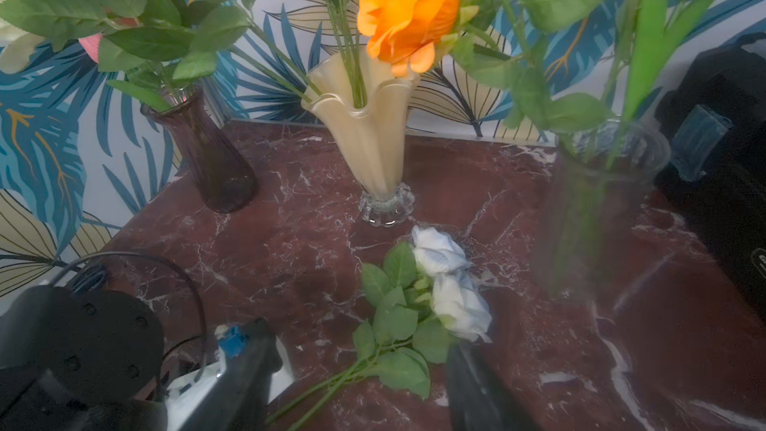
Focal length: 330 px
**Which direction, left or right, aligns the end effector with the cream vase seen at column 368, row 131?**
right

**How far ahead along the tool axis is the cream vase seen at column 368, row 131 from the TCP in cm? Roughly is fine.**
about 30 cm

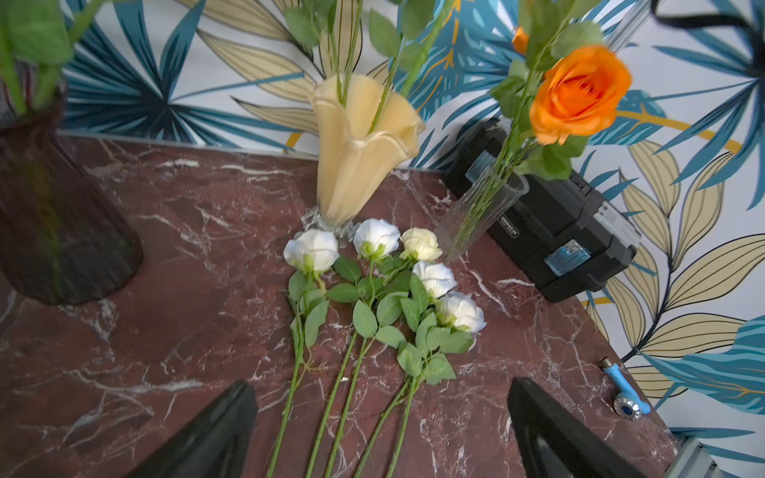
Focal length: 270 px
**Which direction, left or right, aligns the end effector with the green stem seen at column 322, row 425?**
left

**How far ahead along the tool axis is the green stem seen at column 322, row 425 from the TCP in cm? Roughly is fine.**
about 13 cm

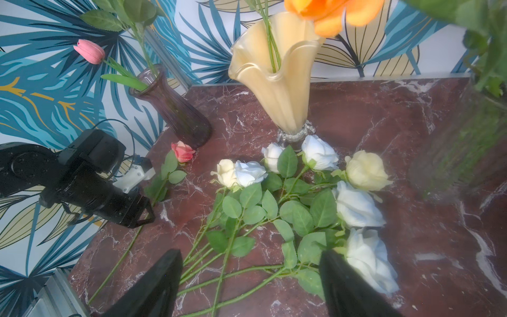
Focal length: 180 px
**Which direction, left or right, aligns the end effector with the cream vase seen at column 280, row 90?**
right

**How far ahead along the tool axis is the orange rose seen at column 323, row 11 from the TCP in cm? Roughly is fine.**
about 5 cm

